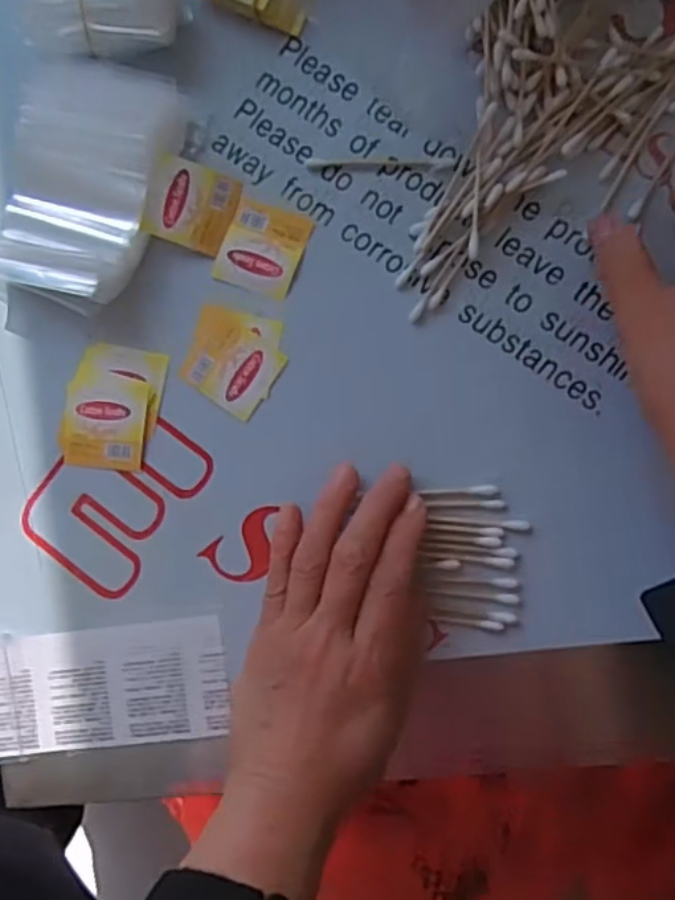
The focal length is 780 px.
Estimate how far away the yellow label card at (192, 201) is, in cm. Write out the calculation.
Endpoints: (152, 185), (234, 217)
Physical span ≈ 4.3 cm
Span in the image = sqrt((234 - 152)^2 + (217 - 185)^2) = 88 px
Depth = focal length * physical span / span in the image = 780 * 4.3 / 88 = 38.1 cm
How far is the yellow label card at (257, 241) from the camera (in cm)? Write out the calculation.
Endpoints: (279, 205), (247, 290)
Physical span ≈ 4.5 cm
Span in the image = sqrt((279 - 247)^2 + (290 - 205)^2) = 91 px
Depth = focal length * physical span / span in the image = 780 * 4.5 / 91 = 38.6 cm
